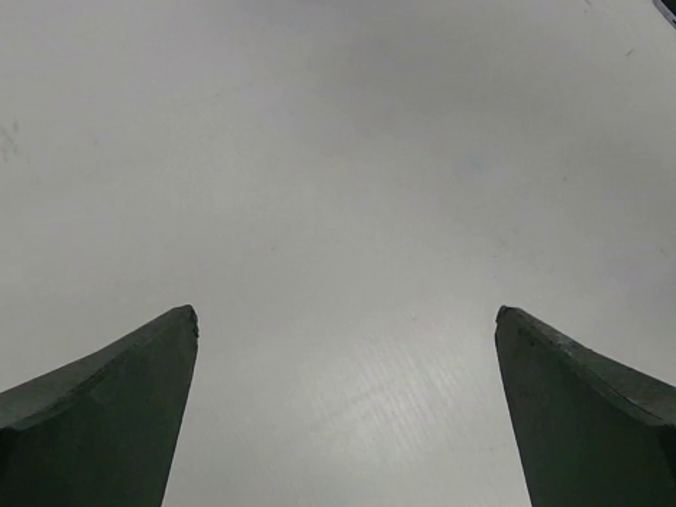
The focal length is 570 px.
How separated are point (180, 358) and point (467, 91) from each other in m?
0.420

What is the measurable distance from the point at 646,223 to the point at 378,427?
0.943 ft

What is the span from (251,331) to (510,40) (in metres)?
0.350

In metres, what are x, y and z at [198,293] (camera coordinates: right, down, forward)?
(-0.101, 0.029, 0.412)

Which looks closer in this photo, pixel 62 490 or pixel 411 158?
pixel 62 490

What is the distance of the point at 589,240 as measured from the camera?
0.460 meters

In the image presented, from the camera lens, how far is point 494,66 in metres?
0.502

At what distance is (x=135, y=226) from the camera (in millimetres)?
422

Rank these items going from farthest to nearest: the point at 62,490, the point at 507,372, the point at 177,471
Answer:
the point at 177,471
the point at 507,372
the point at 62,490

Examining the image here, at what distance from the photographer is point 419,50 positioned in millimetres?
498

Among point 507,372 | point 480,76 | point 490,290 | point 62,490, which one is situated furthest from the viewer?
point 480,76

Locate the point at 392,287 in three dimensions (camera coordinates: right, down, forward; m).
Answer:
(0.042, 0.026, 0.430)

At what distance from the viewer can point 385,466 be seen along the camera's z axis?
0.391 metres

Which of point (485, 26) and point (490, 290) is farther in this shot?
point (485, 26)

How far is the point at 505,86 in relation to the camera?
1.630ft

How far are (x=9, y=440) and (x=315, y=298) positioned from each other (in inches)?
13.87

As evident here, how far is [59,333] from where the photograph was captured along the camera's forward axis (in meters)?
0.393

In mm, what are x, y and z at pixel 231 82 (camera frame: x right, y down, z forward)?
(-88, -141, 467)

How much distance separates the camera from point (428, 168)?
464mm

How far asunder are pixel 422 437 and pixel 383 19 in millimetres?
357

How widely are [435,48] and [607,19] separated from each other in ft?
0.596

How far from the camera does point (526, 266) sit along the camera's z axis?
448 millimetres

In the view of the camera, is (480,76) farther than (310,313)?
Yes
